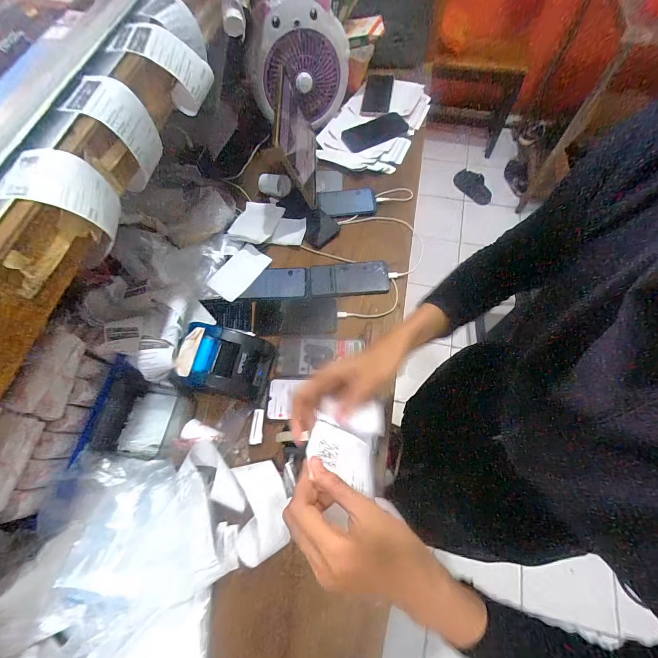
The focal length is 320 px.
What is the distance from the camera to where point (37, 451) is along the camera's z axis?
0.450 m

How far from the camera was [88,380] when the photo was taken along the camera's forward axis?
50.8cm

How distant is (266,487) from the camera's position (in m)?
0.482

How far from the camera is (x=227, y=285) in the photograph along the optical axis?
26.69 inches

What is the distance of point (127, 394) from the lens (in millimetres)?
557

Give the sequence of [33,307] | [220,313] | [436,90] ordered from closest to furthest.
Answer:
[33,307] < [220,313] < [436,90]

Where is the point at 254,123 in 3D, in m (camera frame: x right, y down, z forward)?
(-0.177, -0.481, 0.763)

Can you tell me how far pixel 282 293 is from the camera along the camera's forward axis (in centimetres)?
68.1

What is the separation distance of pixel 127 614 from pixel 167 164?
0.715 m

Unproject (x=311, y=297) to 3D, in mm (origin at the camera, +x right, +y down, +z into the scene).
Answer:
(-39, -66, 680)

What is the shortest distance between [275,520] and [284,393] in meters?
0.203

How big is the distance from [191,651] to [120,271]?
59.3 centimetres

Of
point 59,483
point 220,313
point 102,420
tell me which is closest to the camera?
point 59,483

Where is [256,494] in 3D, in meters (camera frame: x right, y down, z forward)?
(-0.109, 0.246, 0.476)

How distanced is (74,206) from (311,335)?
0.421 metres

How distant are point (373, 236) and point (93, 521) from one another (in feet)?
2.328

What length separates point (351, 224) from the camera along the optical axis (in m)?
0.753

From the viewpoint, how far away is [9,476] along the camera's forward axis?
409mm

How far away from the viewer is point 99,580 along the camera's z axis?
40.9cm

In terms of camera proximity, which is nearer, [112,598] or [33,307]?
[33,307]

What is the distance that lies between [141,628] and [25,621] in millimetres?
176

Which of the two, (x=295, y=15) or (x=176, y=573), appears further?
(x=295, y=15)

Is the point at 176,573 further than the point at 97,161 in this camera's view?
Yes
